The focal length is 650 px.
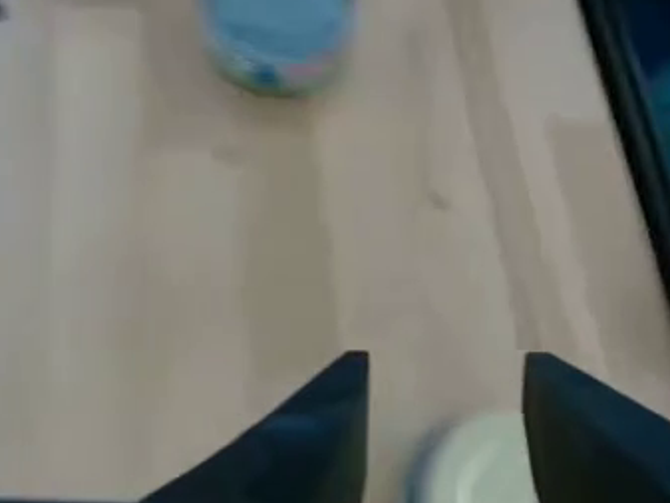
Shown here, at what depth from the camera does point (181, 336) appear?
31.7 centimetres

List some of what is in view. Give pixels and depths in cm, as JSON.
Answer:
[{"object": "silver-lidded tuna can", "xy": [275, 12], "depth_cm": 36.2}]

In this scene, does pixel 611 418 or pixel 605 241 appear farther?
pixel 605 241

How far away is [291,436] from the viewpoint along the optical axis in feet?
0.238

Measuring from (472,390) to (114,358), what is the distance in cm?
17.5

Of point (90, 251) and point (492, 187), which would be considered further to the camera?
point (492, 187)

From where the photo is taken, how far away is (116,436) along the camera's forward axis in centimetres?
29.7

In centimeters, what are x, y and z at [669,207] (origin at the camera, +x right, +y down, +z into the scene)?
(19.7, -2.6, 36.7)

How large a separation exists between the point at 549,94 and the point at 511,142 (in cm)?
4.6

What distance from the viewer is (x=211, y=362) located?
31.3 centimetres

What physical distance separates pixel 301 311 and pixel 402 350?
55 millimetres

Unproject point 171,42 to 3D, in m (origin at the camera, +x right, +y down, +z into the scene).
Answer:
(-0.094, -0.121, 0.381)

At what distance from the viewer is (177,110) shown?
364 millimetres

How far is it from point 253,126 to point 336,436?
30.4 centimetres

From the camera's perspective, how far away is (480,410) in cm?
31.6

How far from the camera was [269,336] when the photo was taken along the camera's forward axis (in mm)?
321

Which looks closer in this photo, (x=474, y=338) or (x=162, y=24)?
(x=474, y=338)

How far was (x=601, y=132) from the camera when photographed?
0.389 m
